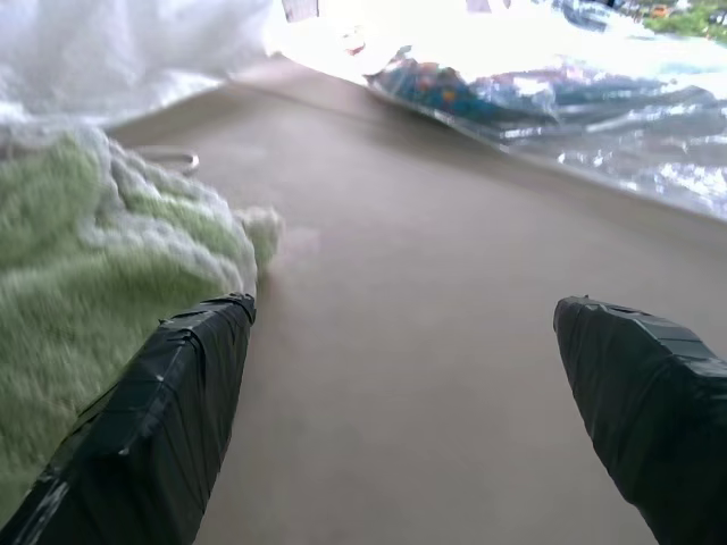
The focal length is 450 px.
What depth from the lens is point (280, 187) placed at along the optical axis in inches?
10.56

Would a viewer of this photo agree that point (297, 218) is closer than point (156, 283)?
No

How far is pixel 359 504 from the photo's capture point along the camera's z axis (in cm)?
11.6

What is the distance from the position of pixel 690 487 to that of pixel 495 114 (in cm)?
28.6

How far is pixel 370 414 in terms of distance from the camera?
0.144m

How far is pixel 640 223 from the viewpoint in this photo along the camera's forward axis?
9.18 inches

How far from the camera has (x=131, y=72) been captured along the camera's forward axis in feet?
1.153

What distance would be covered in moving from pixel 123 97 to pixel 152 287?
27.7 centimetres

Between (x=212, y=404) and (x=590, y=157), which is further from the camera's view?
(x=590, y=157)

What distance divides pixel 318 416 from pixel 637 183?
23.5 centimetres

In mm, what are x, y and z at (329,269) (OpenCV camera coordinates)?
(-12, -1, 209)

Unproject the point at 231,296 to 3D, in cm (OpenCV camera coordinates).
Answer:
(-2.8, 0.5, 10.0)

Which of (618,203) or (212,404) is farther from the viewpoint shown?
(618,203)

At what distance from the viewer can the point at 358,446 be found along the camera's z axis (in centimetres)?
13.3

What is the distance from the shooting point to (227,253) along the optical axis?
0.172 m

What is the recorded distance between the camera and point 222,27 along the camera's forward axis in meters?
0.381

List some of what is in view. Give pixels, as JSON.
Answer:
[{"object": "towel", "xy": [102, 261]}]
